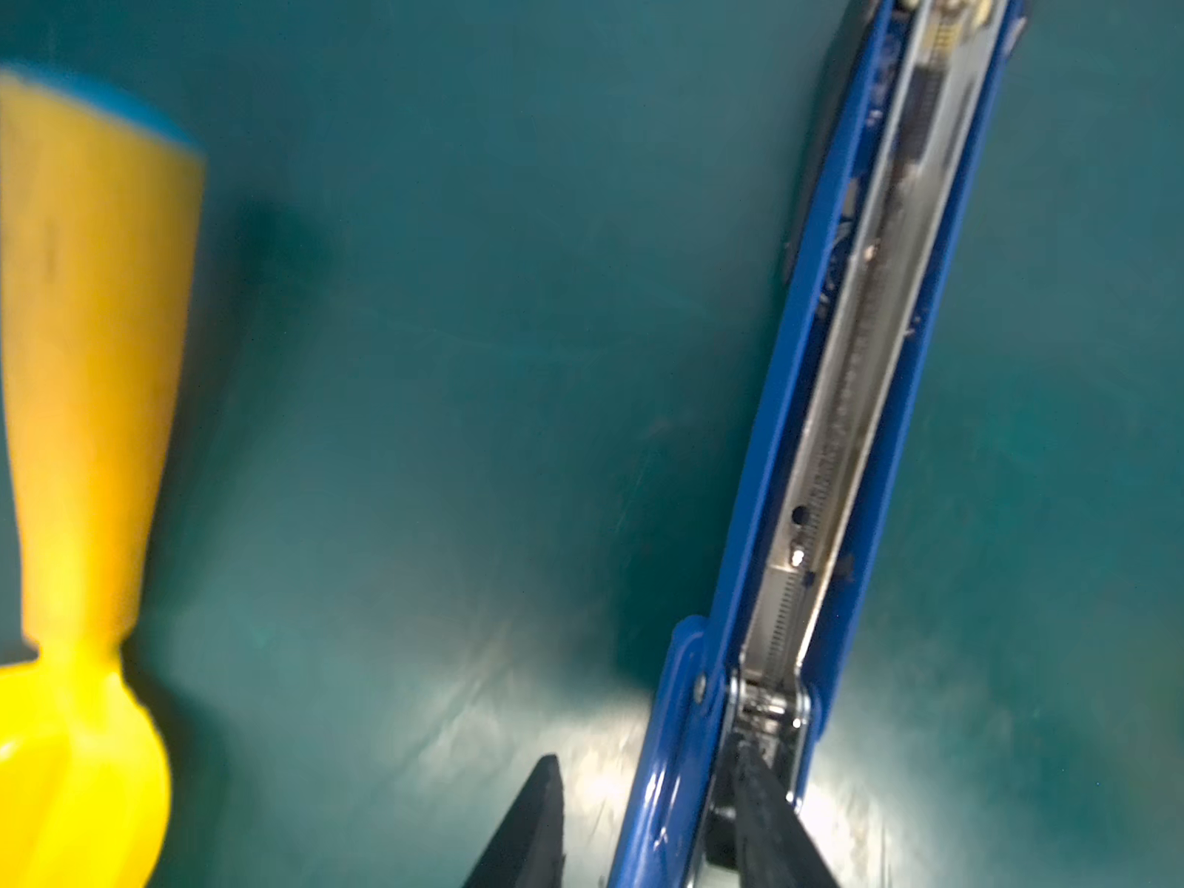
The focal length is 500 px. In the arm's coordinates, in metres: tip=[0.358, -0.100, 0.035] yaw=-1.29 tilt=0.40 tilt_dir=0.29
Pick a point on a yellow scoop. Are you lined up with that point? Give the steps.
Yellow scoop: pixel (80, 257)
Where the gripper would land: (642, 717)
Offset right in the picture ~ -0.098 m
Offset up in the picture ~ 0.087 m
Picture right, in the arm's axes = (cos(yaw), sin(yaw)) = (cos(-1.29), sin(-1.29)) = (0.277, -0.961)
Picture up, in the arm's axes = (-sin(yaw), cos(yaw)) = (0.961, 0.277)
Move = offset right * picture right + offset up * picture up = -0.098 * (0.277, -0.961) + 0.087 * (0.961, 0.277) = (0.056, 0.118) m
Target = tip + move = (0.358, -0.100) + (0.056, 0.118) = (0.414, 0.018) m
Distance to move = sqrt(0.056**2 + 0.118**2) = 0.131 m
Lined up (within 0.02 m)? 0.131 >= 0.02, so no
